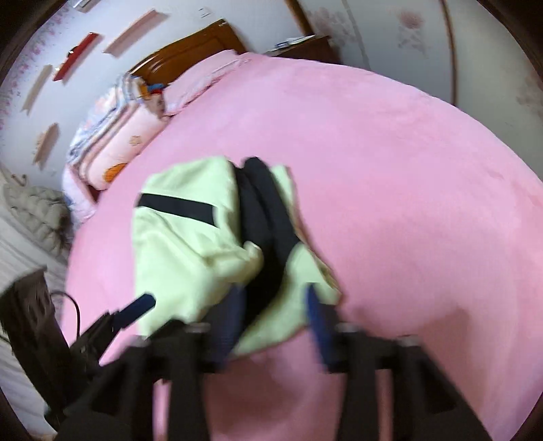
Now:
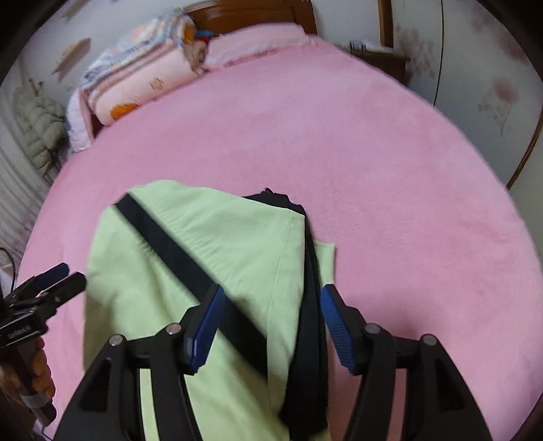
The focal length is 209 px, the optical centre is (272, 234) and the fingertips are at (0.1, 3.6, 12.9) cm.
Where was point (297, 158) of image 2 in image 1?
[254, 136]
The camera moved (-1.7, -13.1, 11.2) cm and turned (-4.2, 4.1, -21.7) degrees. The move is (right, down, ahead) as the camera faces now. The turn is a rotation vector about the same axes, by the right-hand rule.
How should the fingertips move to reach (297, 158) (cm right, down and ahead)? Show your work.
Same point in image 1: (254, 136)
Lens distortion: too large to triangulate
Depth ≈ 28.6 cm
Right of the camera ≈ 3.7 cm
Down from the camera ≈ -10.9 cm
From the fingertips = (right, down, depth) - fingertips = (3.7, -10.9, 28.6) - (0.1, 3.6, 12.9) = (3.6, -14.5, 15.7) cm
Between the fingers? no
